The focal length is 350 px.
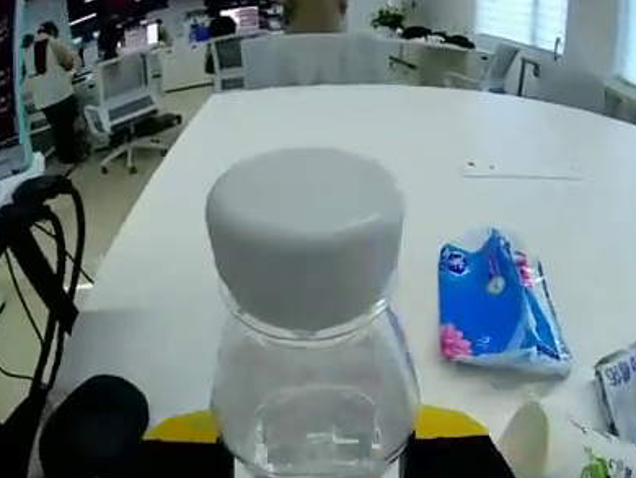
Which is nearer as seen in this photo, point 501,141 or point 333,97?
point 501,141

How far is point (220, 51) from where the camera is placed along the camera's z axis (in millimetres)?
2197

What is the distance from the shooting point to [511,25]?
2.77 m

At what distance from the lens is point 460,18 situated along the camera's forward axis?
11.768 ft

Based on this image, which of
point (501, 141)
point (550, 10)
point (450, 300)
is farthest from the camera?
point (550, 10)

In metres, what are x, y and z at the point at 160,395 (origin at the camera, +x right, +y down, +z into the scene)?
(-0.106, 0.104, 0.196)

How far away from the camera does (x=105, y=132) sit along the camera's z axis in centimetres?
218.7

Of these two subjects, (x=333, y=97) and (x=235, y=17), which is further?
(x=235, y=17)

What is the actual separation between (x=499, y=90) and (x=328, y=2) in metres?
1.44

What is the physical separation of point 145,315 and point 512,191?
1.484 ft

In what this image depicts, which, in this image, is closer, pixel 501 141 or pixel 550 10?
pixel 501 141

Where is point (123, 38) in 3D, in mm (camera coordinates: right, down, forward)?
(-1842, -1943, 2488)

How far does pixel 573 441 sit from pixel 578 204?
41.1 centimetres

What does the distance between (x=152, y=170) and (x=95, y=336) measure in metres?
2.43

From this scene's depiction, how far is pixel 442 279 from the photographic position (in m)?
0.27

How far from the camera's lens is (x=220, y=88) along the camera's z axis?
2.42m

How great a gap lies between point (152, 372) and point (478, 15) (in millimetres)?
4677

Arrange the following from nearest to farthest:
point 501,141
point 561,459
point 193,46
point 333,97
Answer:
point 561,459
point 501,141
point 333,97
point 193,46

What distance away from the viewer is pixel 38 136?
98.47 inches

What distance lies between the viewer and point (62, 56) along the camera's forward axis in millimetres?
1991

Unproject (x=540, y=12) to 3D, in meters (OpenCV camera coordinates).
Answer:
(2.174, -2.273, 2.301)

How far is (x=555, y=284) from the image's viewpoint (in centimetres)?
26.8

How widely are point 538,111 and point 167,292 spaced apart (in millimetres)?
1055
